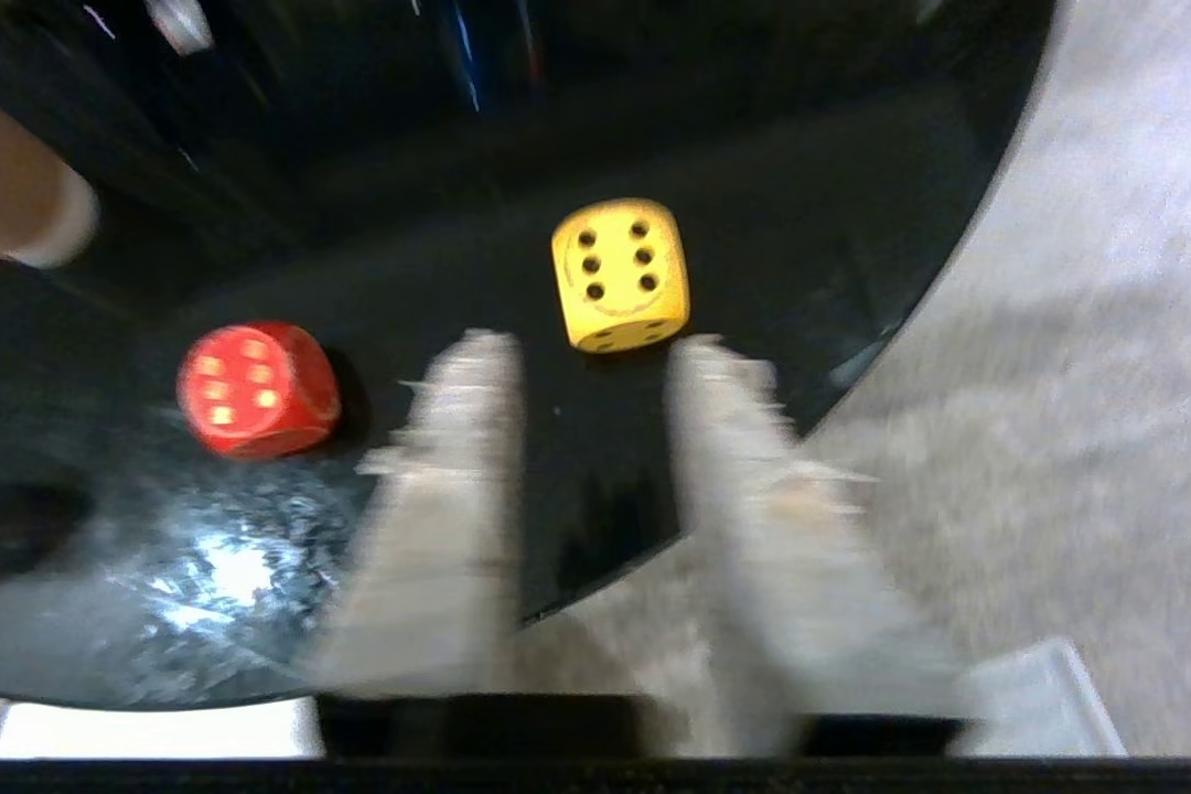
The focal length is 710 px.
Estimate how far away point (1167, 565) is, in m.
0.670
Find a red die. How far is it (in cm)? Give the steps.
Position in the image: (258, 388)
Edges: (248, 324), (268, 458)
Size in the image = √((268 - 248)² + (458 - 324)²) = 135 px
Actual size ≈ 6.1 cm
Distance = focal length × actual size / size in the image = 710 × 6.1 / 135 = 32.1 cm
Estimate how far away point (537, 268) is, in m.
0.350
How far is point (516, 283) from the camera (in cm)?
35.0
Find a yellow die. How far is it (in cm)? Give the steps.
Position in the image: (620, 277)
Edges: (608, 202), (634, 348)
Size in the image = √((634 - 608)² + (348 - 202)²) = 148 px
Actual size ≈ 6.5 cm
Distance = focal length × actual size / size in the image = 710 × 6.5 / 148 = 31.2 cm
